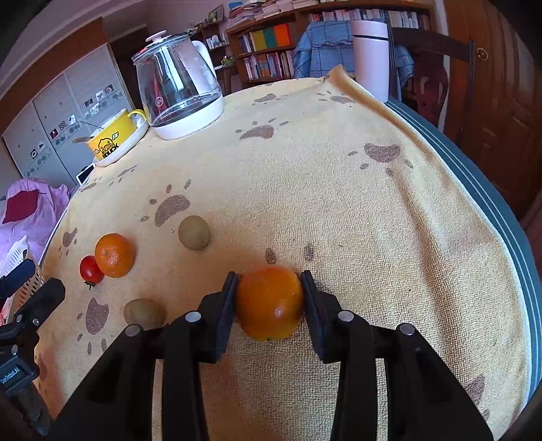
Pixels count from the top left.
Who's farther from the camera here, point 240,161 or point 347,221?
=> My answer is point 240,161.
does the camera sit more than 0.2 metres from point 422,224
=> nope
Is point 350,219 at a shallower depth than point 245,132?
=> yep
is point 140,232 nearer to camera compared to point 339,338
=> nope
Checking: how far is point 422,224 from point 245,132 in meters?
=> Close to 0.238 metres.
